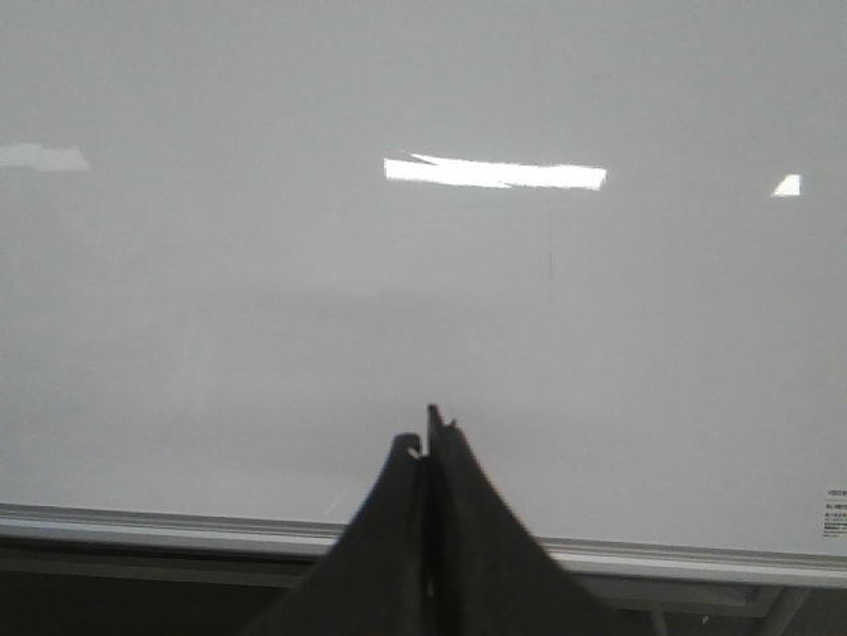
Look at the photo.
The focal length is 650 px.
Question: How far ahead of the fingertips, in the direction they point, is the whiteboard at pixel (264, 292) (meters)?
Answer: Around 0.232 meters forward.

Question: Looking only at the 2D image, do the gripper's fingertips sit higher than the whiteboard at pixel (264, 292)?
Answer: No.

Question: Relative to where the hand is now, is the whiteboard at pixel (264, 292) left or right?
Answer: Easy: left.

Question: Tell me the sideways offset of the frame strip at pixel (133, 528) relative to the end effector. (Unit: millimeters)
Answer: Just about 165 millimeters left.

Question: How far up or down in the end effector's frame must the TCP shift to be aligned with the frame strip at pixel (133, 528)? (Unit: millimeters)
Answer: Move the gripper 176 millimeters down.

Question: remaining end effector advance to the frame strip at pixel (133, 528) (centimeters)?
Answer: Looks like 20.2 centimeters.

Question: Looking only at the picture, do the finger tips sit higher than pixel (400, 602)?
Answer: Yes.

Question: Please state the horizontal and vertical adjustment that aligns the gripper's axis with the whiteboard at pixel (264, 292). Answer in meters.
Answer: Move 0.088 meters left and 0.047 meters down.

